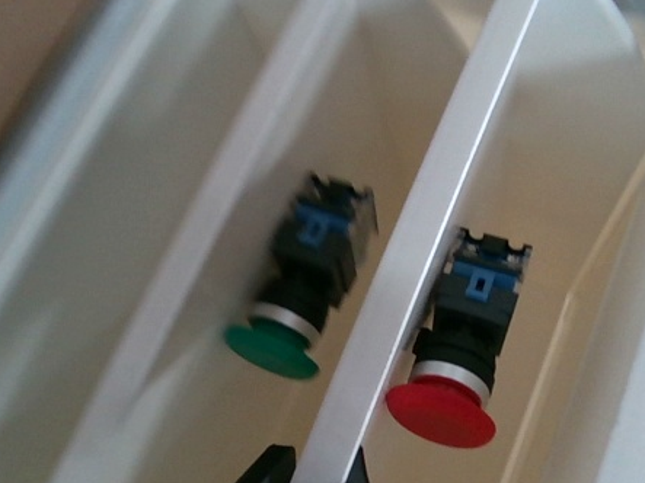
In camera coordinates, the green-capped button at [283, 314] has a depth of 21.3cm.
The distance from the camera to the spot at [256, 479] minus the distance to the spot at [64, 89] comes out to -6.9cm.
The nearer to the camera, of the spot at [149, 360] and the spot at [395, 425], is the spot at [149, 360].
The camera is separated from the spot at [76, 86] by 20.6cm.
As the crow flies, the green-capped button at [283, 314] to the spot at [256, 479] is 8.2cm.
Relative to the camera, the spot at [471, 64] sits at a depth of 16.6cm.
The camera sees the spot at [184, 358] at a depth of 18.7cm.
